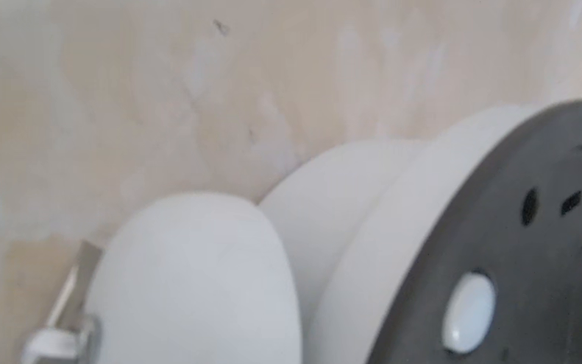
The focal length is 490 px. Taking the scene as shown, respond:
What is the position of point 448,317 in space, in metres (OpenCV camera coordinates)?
(0.022, 0.018, 0.066)

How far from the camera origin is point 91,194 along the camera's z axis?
0.082 metres

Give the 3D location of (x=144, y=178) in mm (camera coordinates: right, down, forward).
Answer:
(-25, 0, 87)

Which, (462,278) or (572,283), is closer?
(462,278)

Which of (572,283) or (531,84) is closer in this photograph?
(572,283)

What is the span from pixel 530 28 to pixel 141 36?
12.7 cm

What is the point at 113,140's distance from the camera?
0.275 feet

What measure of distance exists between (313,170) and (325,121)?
0.53 inches

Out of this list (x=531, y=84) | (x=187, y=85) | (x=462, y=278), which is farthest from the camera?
(x=531, y=84)

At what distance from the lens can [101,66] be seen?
8.2 cm

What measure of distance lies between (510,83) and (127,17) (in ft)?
0.394

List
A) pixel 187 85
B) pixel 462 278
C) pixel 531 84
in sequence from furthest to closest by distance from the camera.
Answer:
pixel 531 84, pixel 187 85, pixel 462 278

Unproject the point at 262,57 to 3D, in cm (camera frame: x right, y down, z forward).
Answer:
(-0.5, -2.1, 10.1)

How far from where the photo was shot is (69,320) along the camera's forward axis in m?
0.080

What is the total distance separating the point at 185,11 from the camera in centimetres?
9.0

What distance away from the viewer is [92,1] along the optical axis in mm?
80

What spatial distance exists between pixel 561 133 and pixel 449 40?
65 mm

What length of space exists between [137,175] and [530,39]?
0.133m

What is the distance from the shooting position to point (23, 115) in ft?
0.247

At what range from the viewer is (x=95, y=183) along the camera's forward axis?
0.269 feet

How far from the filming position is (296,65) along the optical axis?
107mm

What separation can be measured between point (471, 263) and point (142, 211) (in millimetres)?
53
